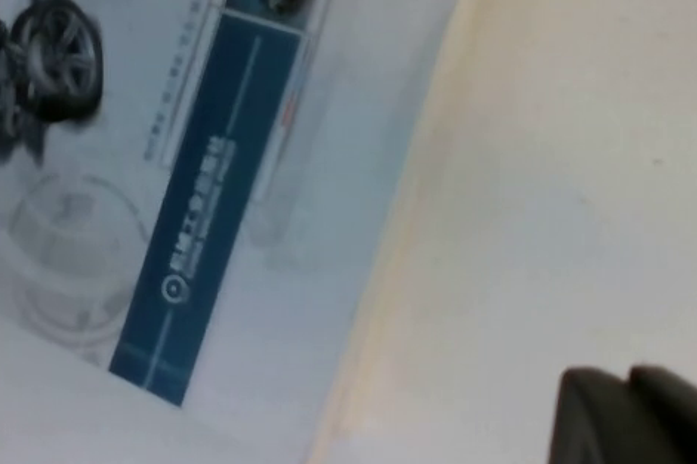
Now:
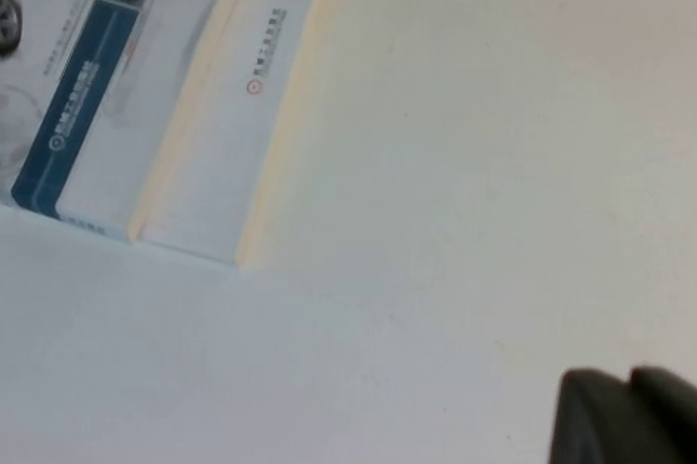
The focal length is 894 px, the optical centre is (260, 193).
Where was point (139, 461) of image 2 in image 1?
out of view
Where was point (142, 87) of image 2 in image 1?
[310, 183]
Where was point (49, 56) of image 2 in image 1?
[150, 125]
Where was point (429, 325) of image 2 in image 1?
out of view
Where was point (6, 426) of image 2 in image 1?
out of view
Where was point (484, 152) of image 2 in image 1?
out of view
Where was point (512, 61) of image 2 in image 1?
out of view
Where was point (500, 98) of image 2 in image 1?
out of view
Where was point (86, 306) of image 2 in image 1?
out of view
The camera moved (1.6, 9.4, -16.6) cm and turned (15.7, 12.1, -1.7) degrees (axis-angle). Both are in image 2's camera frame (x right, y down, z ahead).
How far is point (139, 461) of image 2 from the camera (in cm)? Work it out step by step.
Same point in image 1: out of view, so can't triangulate
Depth: about 32.8 cm
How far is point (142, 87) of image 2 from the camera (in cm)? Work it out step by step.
Same point in image 1: (310, 183)
Lens distortion: small
Without the rotation = (310, 183) rotated by (-15.7, -12.1, 1.7) degrees = (114, 434)
Shift in y = 434 - 87 = 347 px
Pixels from centre = 434 - 193 = 241 px
Depth = (focal length * move down - pixels from centre * move ahead) / shift = (894 * 9.4 - 241 * (-16.6)) / 347 = (8403.6 - (-4000.6)) / 347 = 12404.2 / 347 = 35.7 cm
